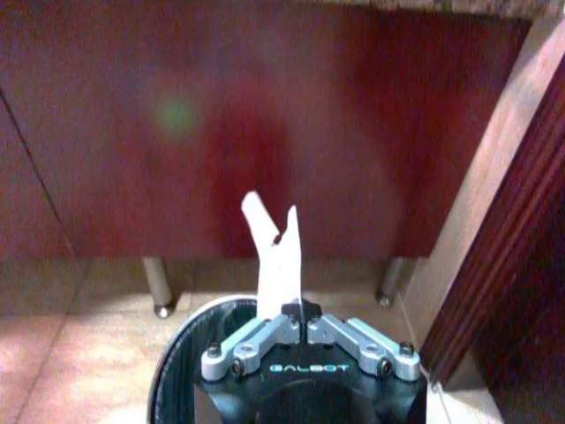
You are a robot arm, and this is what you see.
Identify whichever of the spot at (282,135) and the spot at (212,37) lies farther from the camera.
Options: the spot at (282,135) | the spot at (212,37)
Answer:
the spot at (282,135)
Between the spot at (209,197) and the spot at (418,84), what's closest to the camera?
Options: the spot at (418,84) | the spot at (209,197)
Answer:
the spot at (418,84)
So how far away from us is the spot at (325,108) in this picture?
Options: 1.223 m | 0.750 m | 1.994 m | 0.460 m
Answer:
0.460 m
The spot at (489,111) — depth?
Options: 0.485 m | 0.805 m
Answer:
0.485 m
Please tell me the depth of the spot at (336,117) as seen from the camera.
Options: 0.918 m | 0.470 m
Answer:
0.470 m
What is the Euclidean distance between the spot at (336,117) and the spot at (489,111)?
Options: 0.264 m | 0.458 m
Answer:
0.264 m
